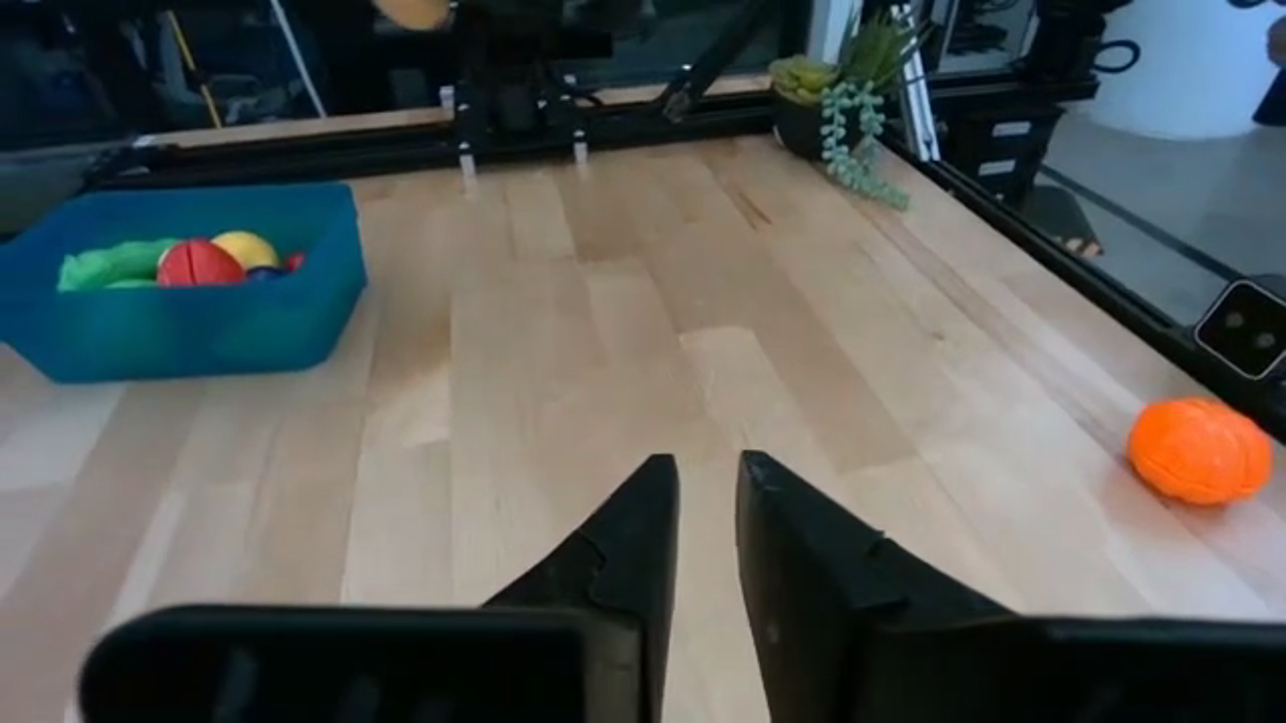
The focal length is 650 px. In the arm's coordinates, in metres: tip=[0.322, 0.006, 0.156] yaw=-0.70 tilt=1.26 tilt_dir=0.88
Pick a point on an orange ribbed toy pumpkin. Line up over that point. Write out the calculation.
Orange ribbed toy pumpkin: at (1198, 448)
Going straight down, the gripper lands: below the picture
Error right in the picture ≈ 0.233 m
Error up in the picture ≈ 0.132 m
Picture right, in the arm's axes = (cos(yaw), sin(yaw)) = (cos(-0.70), sin(-0.70)) = (0.765, -0.644)
Picture up, in the arm's axes = (-sin(yaw), cos(yaw)) = (0.644, 0.765)
Move = error right × picture right + error up × picture up = 0.233 × (0.765, -0.644) + 0.132 × (0.644, 0.765) = (0.263, -0.049) m
Target = tip + move = (0.322, 0.006) + (0.263, -0.049) = (0.585, -0.043) m
Distance to move = √(0.263² + (-0.049)²) = 0.268 m
Lined up before the move (within 0.02 m)? 0.268 ≥ 0.02, so no
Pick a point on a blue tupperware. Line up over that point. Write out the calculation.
Blue tupperware: at (109, 334)
Going straight down, the gripper lands: below the picture
Error right in the picture ≈ -0.313 m
Error up in the picture ≈ 0.220 m
Picture right, in the arm's axes = (cos(yaw), sin(yaw)) = (cos(-0.70), sin(-0.70)) = (0.765, -0.644)
Picture up, in the arm's axes = (-sin(yaw), cos(yaw)) = (0.644, 0.765)
Move = error right × picture right + error up × picture up = -0.313 × (0.765, -0.644) + 0.220 × (0.644, 0.765) = (-0.098, 0.370) m
Target = tip + move = (0.322, 0.006) + (-0.098, 0.370) = (0.224, 0.376) m
Distance to move = √((-0.098)² + 0.370²) = 0.383 m
Lined up before the move (within 0.02 m)? 0.383 ≥ 0.02, so no
